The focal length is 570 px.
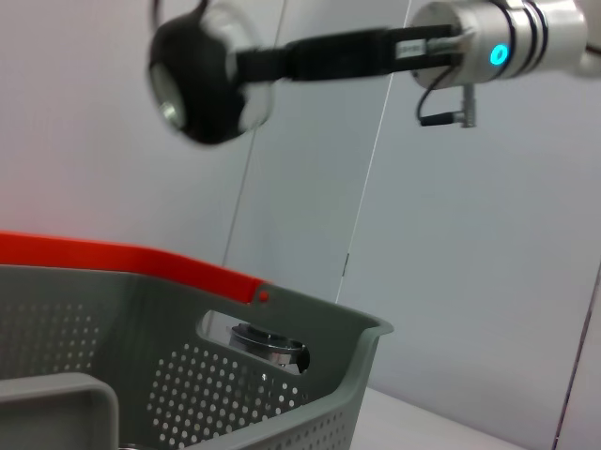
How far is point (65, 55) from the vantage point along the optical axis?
0.44m

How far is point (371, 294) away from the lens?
3.279 ft

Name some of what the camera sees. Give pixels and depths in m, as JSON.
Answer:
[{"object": "bin", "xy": [235, 393], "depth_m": 0.475}]

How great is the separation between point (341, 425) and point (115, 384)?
0.23 m

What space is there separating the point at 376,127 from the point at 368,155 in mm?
52

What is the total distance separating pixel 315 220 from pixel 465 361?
330 millimetres

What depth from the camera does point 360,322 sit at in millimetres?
423

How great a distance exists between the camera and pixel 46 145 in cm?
44.7

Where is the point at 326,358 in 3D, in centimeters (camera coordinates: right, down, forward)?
(2.4, 9.9, 43.6)

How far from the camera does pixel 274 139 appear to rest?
723 millimetres

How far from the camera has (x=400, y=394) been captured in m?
0.96

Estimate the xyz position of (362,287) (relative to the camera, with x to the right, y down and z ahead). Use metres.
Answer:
(0.119, 0.104, 1.010)

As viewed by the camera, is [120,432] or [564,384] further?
[564,384]

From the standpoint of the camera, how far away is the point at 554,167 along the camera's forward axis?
88.3 cm

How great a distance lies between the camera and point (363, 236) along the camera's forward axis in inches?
40.04

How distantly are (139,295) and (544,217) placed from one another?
0.65 meters

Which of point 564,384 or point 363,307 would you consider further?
point 363,307

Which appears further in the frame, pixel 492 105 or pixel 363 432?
pixel 492 105
